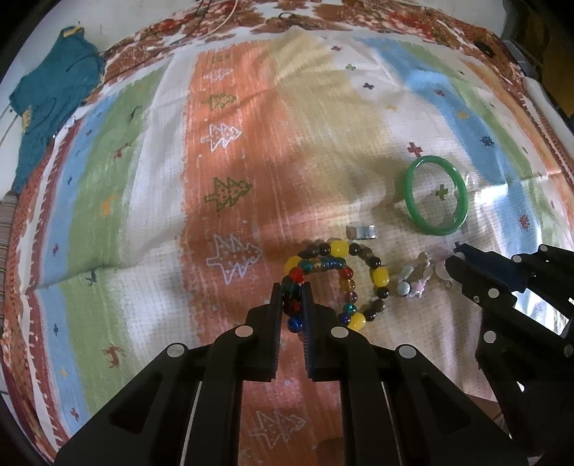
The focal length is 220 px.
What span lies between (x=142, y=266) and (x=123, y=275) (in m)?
0.023

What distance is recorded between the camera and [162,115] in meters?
0.219

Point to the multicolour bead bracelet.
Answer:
(344, 276)

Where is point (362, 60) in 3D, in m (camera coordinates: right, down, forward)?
(0.113, -0.277, 0.251)

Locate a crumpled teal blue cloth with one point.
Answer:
[54, 97]

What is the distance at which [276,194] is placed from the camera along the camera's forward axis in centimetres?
17.7

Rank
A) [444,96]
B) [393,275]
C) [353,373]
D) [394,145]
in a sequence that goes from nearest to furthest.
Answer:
[353,373] < [393,275] < [394,145] < [444,96]

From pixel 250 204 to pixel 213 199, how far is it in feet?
0.116

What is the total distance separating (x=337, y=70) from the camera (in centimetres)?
23.8

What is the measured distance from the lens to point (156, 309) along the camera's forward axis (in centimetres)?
14.4

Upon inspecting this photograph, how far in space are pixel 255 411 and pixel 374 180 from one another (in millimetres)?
201

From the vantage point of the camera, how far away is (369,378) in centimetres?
5.0

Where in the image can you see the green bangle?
(436, 195)

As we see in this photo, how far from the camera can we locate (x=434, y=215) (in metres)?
0.166

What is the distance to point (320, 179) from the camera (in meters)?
0.176

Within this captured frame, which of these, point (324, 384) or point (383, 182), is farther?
point (383, 182)

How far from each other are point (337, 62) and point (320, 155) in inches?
7.71

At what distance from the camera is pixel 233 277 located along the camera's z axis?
0.510 feet

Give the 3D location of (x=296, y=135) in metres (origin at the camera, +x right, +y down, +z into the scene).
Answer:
(0.005, -0.098, 0.197)

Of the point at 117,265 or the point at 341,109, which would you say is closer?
the point at 117,265
